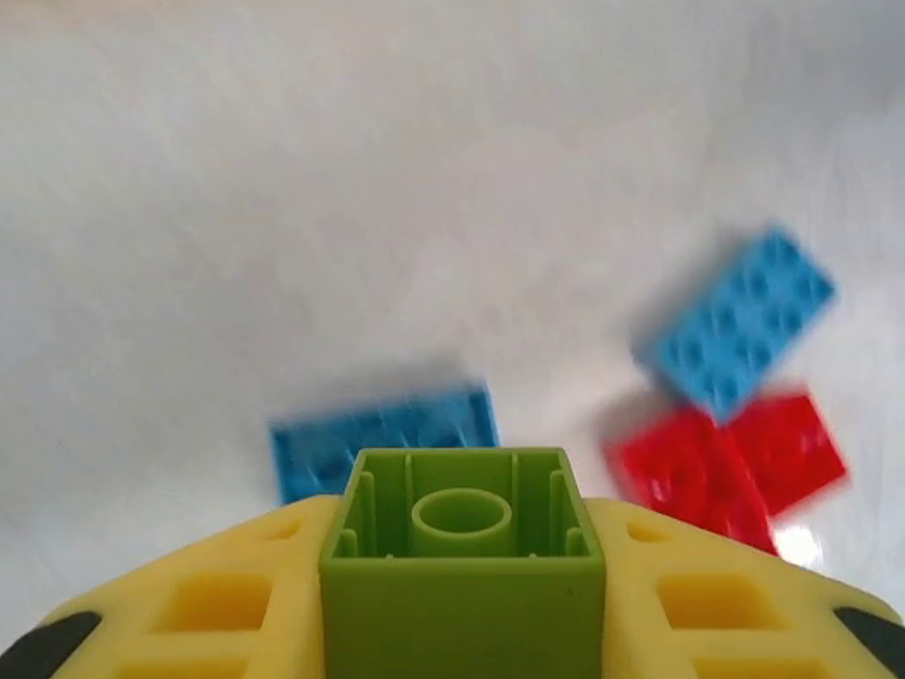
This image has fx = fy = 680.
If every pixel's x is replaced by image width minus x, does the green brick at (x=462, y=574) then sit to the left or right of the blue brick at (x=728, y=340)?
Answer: right
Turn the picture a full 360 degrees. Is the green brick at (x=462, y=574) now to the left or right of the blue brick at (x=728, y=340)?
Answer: left
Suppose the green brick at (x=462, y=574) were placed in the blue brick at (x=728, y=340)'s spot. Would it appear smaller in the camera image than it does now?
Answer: yes
